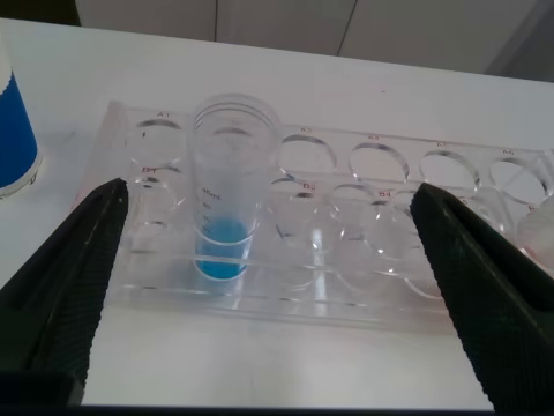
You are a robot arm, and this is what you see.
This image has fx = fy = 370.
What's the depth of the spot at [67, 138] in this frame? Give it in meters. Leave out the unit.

0.252

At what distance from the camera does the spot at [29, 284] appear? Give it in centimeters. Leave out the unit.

7.2

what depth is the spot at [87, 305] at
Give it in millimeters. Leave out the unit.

83

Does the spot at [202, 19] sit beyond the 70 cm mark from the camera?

yes

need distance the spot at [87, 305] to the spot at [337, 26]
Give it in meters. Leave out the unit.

1.226

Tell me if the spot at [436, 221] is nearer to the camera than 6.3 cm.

no

